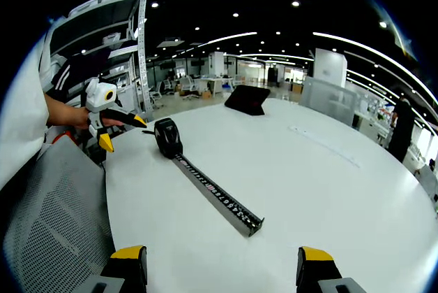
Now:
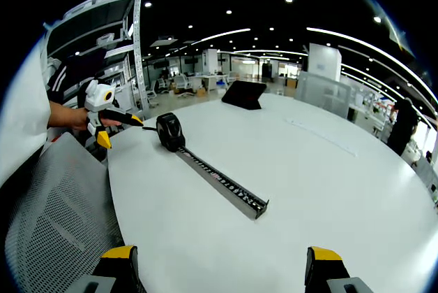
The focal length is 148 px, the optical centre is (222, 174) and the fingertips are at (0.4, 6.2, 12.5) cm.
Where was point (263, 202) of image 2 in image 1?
[258, 220]
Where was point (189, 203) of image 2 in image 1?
[182, 215]
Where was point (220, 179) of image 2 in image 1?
[215, 191]
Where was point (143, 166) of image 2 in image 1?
[139, 172]
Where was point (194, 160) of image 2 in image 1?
[190, 169]
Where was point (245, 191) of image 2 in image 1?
[240, 207]
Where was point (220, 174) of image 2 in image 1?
[215, 186]
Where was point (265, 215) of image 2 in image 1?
[259, 233]
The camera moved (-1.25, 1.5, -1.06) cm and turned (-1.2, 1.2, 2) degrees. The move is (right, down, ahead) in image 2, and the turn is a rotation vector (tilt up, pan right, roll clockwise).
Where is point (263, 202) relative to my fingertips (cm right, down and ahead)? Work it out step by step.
Match in image 1: (258, 220)
Lens distortion: too large to triangulate
Estimated depth ≈ 20.0 cm
Right of the camera ≈ 5.8 cm
Down from the camera ≈ 4.0 cm
From the fingertips = (right, down, depth) - fingertips = (5.8, 4.0, 20.0) - (0.4, 6.2, 12.5) = (5.4, -2.2, 7.5) cm
If I closed now, would that point be between the fingertips? no
